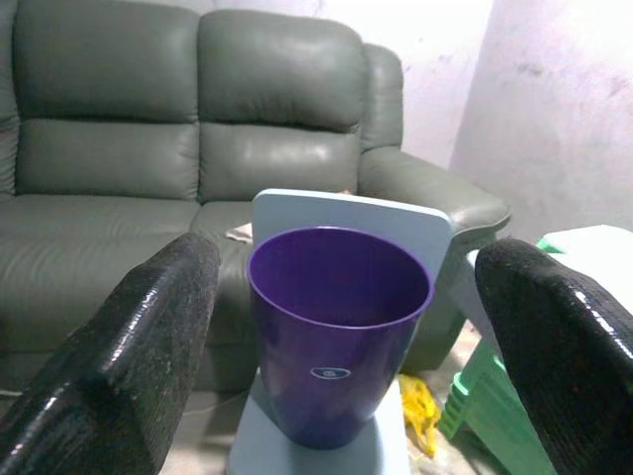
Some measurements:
**Question:** the depth at the spot at (301, 362)?
(a) 235.9 centimetres
(b) 113.8 centimetres
(c) 54.9 centimetres
(d) 26.5 centimetres
**Answer:** c

**Question:** How far away from the viewer does the bin at pixel (335, 328) sit?
(a) 100.0 centimetres
(b) 204.1 centimetres
(c) 49.0 centimetres
(d) 416.4 centimetres
**Answer:** c

**Question:** Need depth of the spot at (429, 253) from the camera.
(a) 73.7 centimetres
(b) 278.5 centimetres
(c) 143.3 centimetres
**Answer:** a

**Question:** How far back from the lens is the spot at (416, 458)?
(a) 140.0 centimetres
(b) 207.9 centimetres
(c) 94.3 centimetres
(d) 308.6 centimetres
**Answer:** c

